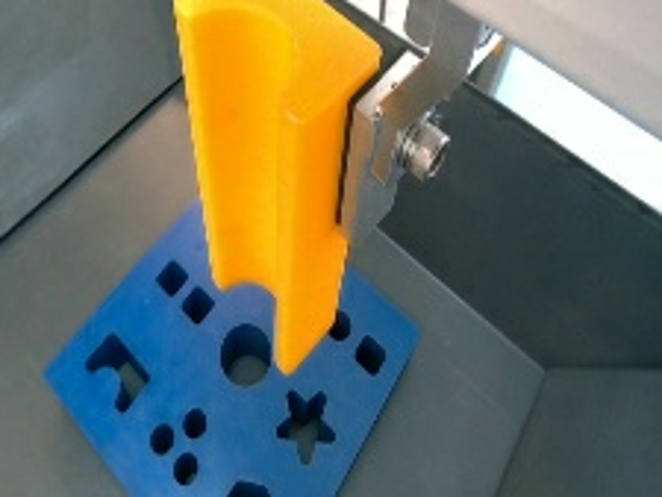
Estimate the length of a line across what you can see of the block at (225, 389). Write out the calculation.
Real size: about 22.9 cm
Opposite edges: (112, 292), (339, 487)
Apparent size = sqrt((339 - 112)^2 + (487 - 292)^2) = 299 px
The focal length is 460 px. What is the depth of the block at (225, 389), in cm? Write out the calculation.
Distance = focal length * real size / apparent size = 460 * 22.9 / 299 = 35.2 cm
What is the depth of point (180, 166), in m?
0.538
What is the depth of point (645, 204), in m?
0.334
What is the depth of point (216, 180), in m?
0.154
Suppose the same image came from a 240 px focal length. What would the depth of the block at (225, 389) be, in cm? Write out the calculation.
Distance = focal length * real size / apparent size = 240 * 22.9 / 299 = 18.4 cm
